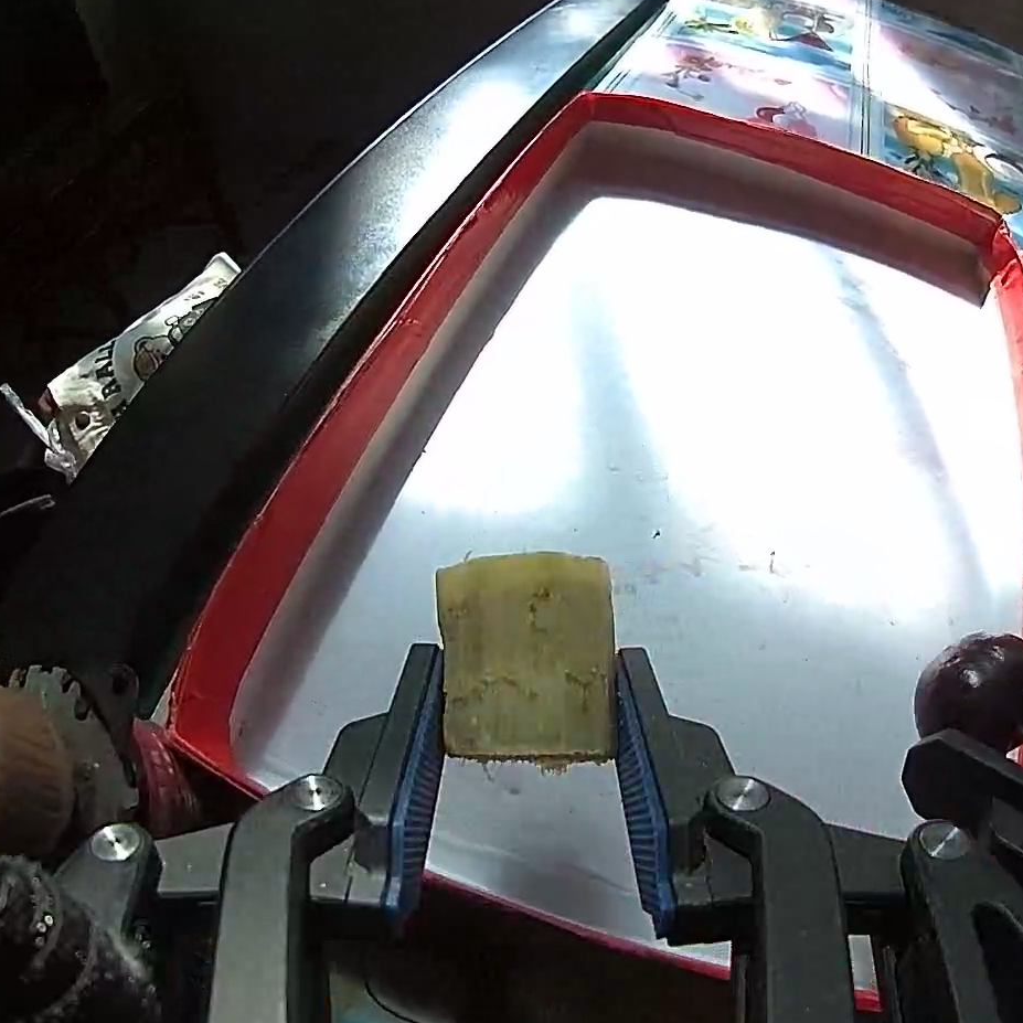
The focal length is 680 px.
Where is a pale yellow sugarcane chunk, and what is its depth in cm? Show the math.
Location: (526, 627)
Edges: (444, 662), (613, 654)
Span in the image = sqrt((613 - 444)^2 + (662 - 654)^2) = 169 px
Actual span ≈ 2.8 cm
Distance = focal length * actual span / span in the image = 680 * 2.8 / 169 = 11.3 cm
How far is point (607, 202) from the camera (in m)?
0.268
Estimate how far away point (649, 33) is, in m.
0.385
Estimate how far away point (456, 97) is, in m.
0.321
